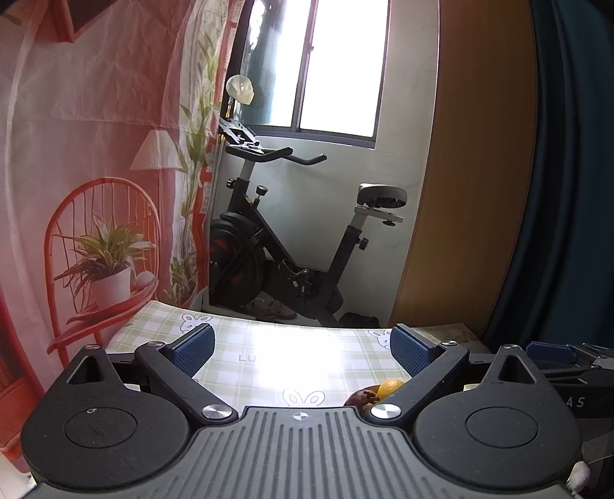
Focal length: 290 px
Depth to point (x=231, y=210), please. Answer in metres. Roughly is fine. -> 1.37
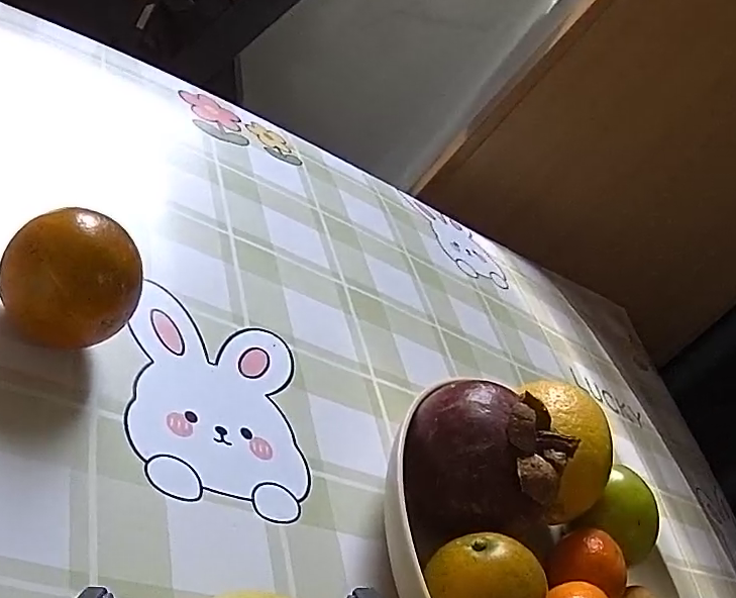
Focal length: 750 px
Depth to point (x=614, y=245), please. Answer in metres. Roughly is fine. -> 0.73
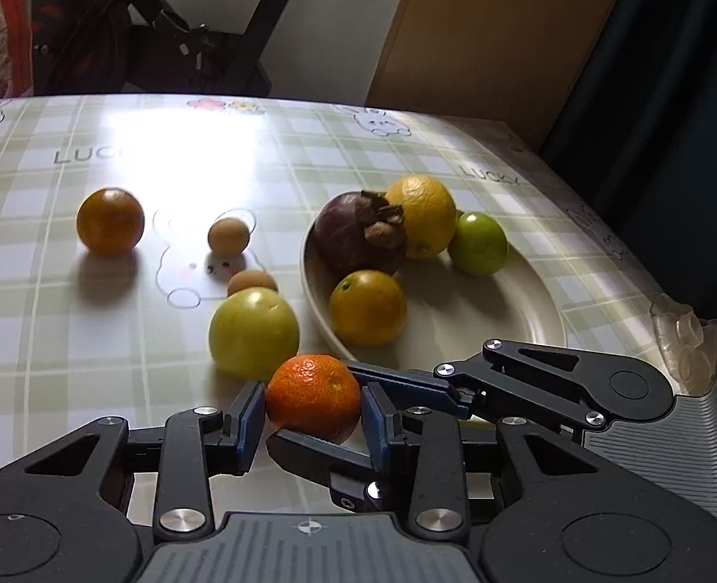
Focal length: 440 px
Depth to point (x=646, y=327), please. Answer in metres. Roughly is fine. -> 0.39
